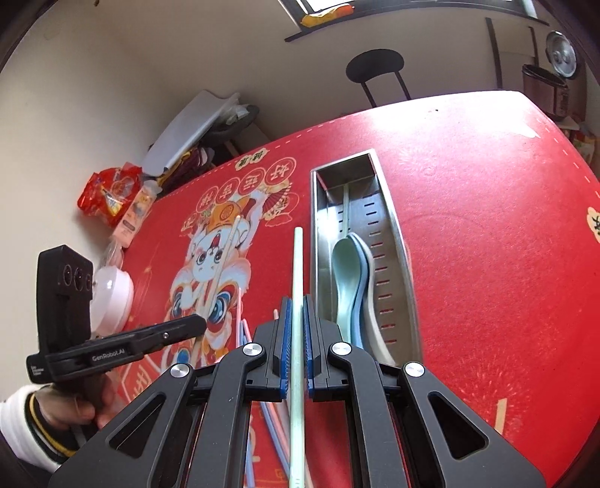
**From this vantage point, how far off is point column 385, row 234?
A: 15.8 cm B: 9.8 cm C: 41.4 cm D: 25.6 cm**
D: 25.6 cm

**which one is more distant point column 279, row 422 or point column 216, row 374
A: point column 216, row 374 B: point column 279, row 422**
B: point column 279, row 422

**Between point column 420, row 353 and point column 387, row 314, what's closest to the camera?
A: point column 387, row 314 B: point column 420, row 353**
B: point column 420, row 353

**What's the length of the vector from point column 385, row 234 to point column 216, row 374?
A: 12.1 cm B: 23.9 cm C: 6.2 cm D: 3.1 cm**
B: 23.9 cm

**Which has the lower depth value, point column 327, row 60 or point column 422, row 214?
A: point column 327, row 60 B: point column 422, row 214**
B: point column 422, row 214

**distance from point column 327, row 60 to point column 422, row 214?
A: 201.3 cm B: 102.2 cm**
B: 102.2 cm

